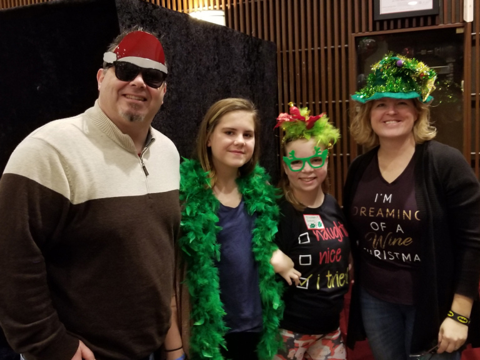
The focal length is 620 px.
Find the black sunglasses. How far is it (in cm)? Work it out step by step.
Pixel: (135, 70)
Opposite edges: (109, 66), (164, 80)
Span in the image = sqrt((164 - 109)^2 + (80 - 66)^2) = 57 px
True span ≈ 14.5 cm
Depth = focal length * true span / span in the image = 620 * 14.5 / 57 = 157.7 cm
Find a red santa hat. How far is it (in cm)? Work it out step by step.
Pixel: (139, 51)
Opposite edges: (105, 52), (164, 54)
Span in the image = sqrt((164 - 105)^2 + (54 - 52)^2) = 59 px
True span ≈ 15.3 cm
Depth = focal length * true span / span in the image = 620 * 15.3 / 59 = 160.8 cm
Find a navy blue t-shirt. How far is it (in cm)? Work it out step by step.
Pixel: (238, 270)
Opposite edges: (232, 208), (244, 330)
Span in the image = sqrt((244 - 232)^2 + (330 - 208)^2) = 123 px
True span ≈ 37.0 cm
Depth = focal length * true span / span in the image = 620 * 37.0 / 123 = 186.5 cm
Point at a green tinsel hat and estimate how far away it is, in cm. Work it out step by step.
Pixel: (398, 80)
Opposite edges: (352, 95), (436, 75)
Span in the image = sqrt((436 - 352)^2 + (95 - 75)^2) = 86 px
True span ≈ 26.5 cm
Depth = focal length * true span / span in the image = 620 * 26.5 / 86 = 191.0 cm
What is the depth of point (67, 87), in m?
1.925
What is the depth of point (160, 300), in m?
1.584
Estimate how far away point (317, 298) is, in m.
1.915
